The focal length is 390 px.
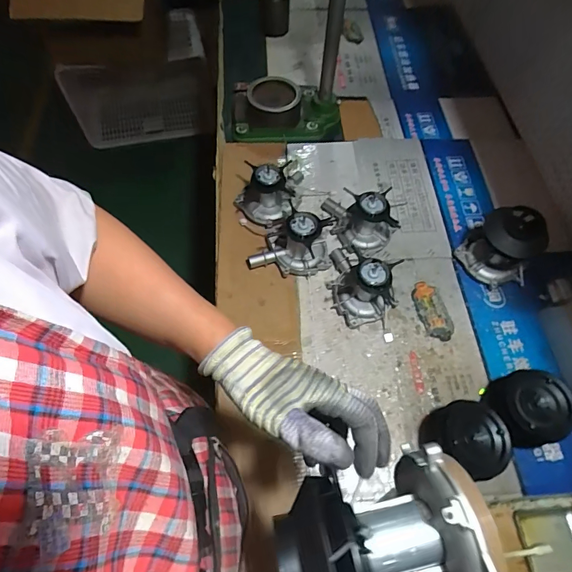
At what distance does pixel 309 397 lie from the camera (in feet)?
0.999

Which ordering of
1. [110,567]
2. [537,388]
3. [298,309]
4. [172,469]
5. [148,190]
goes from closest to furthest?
1. [110,567]
2. [172,469]
3. [537,388]
4. [298,309]
5. [148,190]

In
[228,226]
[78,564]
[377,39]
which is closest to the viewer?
[78,564]

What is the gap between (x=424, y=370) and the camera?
691 millimetres

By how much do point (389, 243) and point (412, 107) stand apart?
0.440 m

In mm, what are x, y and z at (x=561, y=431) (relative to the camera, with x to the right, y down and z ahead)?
(408, 216, 585)

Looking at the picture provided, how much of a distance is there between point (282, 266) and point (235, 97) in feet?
1.699

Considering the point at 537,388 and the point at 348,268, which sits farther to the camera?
the point at 348,268

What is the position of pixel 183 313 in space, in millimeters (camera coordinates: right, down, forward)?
(-85, 23, 330)

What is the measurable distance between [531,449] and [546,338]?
0.200 m

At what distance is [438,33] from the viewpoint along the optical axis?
1.129 meters

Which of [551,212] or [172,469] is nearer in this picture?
[172,469]

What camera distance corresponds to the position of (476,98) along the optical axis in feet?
3.344

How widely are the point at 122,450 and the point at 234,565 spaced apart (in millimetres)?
210

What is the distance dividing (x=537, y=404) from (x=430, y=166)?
556mm

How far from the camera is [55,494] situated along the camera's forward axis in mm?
159

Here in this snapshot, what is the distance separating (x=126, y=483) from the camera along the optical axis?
7.68 inches

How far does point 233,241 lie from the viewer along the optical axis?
0.812 metres

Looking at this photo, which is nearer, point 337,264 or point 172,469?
point 172,469

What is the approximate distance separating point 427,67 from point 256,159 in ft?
1.877

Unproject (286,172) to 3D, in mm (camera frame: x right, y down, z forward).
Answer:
(2, -247, 859)

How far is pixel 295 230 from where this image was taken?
70.9cm

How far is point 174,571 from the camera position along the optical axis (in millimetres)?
209
